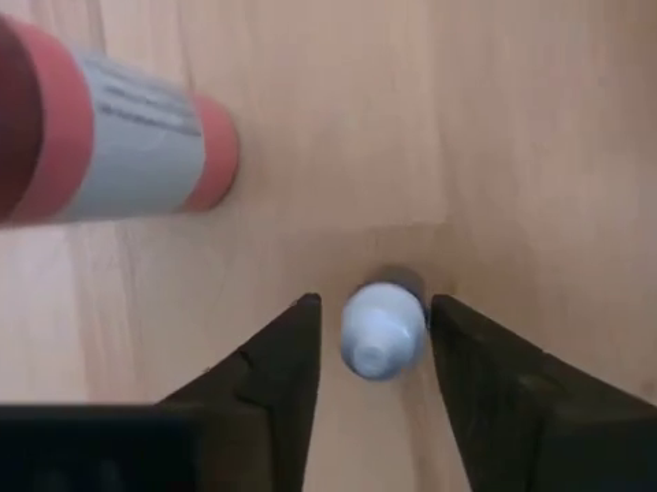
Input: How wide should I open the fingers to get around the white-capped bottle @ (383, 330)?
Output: 1.8 cm.
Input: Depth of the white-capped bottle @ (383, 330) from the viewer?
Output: 8.7 cm.
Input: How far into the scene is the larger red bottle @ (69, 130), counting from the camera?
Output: 7.4 cm.
